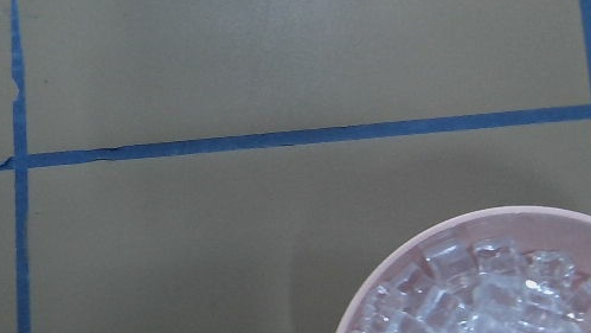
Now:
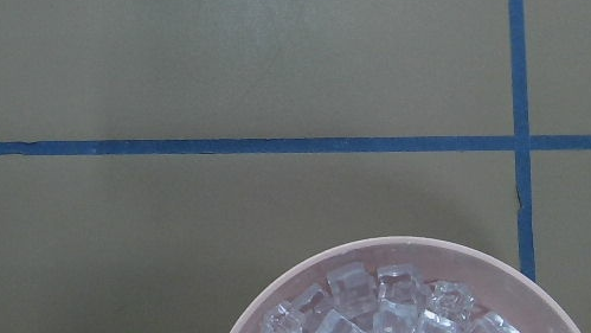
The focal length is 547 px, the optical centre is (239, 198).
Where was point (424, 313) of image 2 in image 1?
[526, 283]
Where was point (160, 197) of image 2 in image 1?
[244, 191]
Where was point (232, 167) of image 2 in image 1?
[312, 157]
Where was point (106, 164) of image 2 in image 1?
[188, 163]
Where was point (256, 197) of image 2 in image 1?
[338, 184]
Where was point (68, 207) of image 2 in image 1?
[155, 208]
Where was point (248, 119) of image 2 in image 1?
[323, 108]
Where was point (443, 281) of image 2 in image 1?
[540, 251]
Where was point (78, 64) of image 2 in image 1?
[154, 69]
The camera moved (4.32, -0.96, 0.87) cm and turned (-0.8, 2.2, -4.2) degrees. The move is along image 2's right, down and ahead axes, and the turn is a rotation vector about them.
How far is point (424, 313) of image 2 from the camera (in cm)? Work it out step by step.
Same point in image 1: (526, 283)
Lens distortion: small
Corrected for the turn = (526, 283) rotated by (0.8, -2.2, 4.2) degrees = (493, 293)
Shift in x = 493 - 424 = 69 px
Pixels from centre = 493 - 239 = 254 px
Depth = (focal length * move right - pixels from centre * move ahead) / shift = (547 * 4.32 - 254 * 0.87) / 69 = (2363.04 - 220.98) / 69 = 2142.06 / 69 = 31.0 cm
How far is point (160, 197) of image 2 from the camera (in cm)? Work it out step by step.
Same point in image 1: (244, 191)
Lens distortion: small
Corrected for the turn = (244, 191) rotated by (0.8, -2.2, 4.2) degrees = (224, 183)
Shift in x = 224 - 160 = 64 px
Pixels from centre = 224 - 239 = -15 px
Depth = (focal length * move right - pixels from centre * move ahead) / shift = (547 * 4.32 - (-15) * 0.87) / 64 = (2363.04 - (-13.05)) / 64 = 2376.09 / 64 = 37.1 cm
